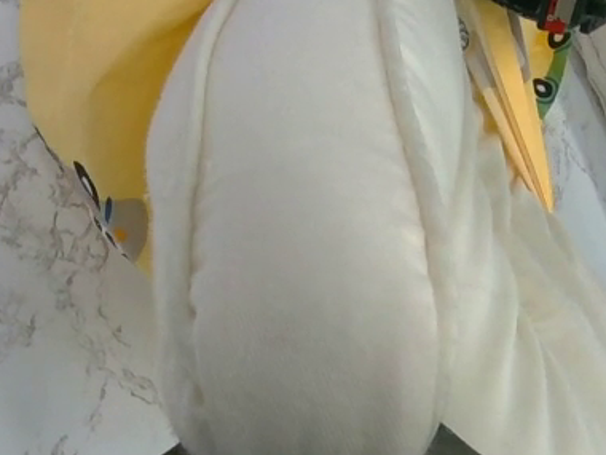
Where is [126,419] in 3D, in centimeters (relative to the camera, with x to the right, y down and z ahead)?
(-8.6, 9.3, 30.1)

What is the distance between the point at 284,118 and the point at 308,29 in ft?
0.080

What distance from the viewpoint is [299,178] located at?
8.9 centimetres

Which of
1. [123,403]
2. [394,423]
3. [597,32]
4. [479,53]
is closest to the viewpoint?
[394,423]

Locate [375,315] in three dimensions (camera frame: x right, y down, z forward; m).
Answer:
(0.009, 0.011, 0.076)

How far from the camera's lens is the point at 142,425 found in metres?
0.304

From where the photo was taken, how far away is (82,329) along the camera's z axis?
30.3 centimetres

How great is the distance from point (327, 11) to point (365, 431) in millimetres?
79

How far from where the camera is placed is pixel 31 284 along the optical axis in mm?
297

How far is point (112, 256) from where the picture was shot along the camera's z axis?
32.0cm

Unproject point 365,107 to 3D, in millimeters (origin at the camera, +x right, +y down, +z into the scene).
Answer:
(10, -19, 101)

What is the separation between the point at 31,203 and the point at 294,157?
250 mm

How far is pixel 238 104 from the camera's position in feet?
0.336

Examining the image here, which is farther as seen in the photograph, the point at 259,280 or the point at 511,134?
the point at 511,134

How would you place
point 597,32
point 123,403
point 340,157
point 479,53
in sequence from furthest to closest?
1. point 597,32
2. point 123,403
3. point 479,53
4. point 340,157

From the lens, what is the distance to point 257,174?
92 millimetres

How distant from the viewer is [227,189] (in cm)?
9.3

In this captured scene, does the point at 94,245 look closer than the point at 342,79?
No

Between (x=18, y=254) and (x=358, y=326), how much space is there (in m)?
0.262

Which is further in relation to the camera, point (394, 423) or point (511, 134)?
point (511, 134)

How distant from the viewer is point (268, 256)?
8.3 centimetres

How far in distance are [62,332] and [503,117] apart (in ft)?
0.743
